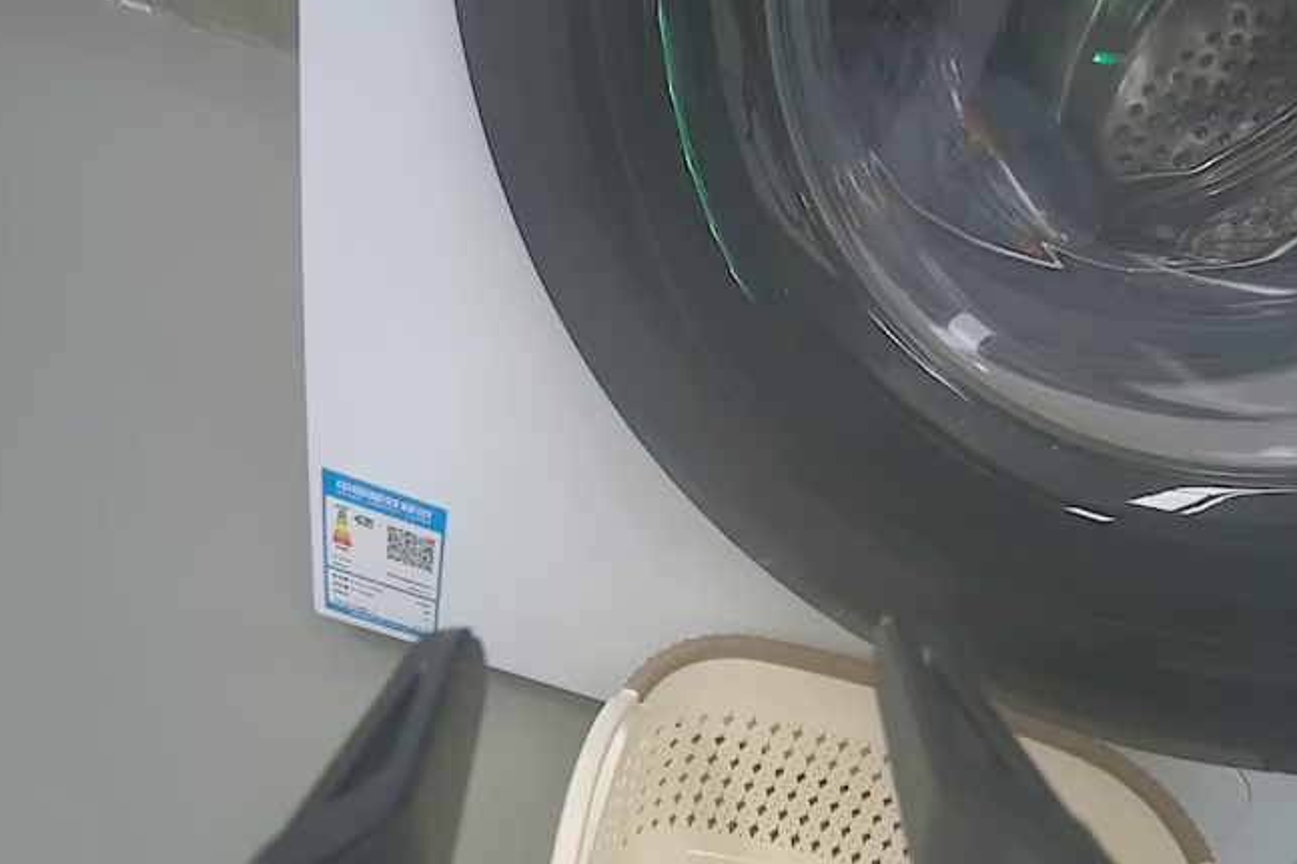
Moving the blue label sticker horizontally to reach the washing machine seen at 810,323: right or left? right
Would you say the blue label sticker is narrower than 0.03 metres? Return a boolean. false
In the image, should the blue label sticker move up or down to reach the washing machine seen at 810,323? up
